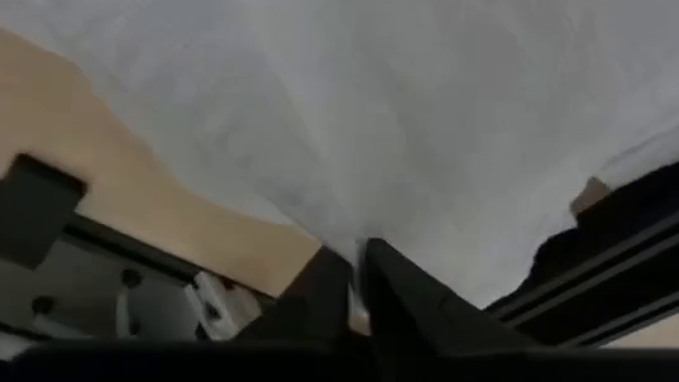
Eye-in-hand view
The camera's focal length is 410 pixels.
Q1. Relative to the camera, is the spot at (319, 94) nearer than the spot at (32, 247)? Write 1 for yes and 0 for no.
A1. 1

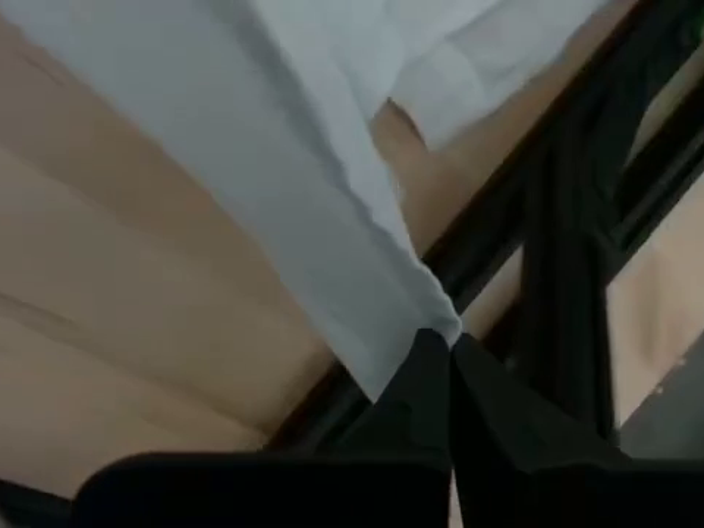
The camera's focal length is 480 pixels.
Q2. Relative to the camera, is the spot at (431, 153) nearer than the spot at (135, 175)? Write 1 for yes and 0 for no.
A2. 0

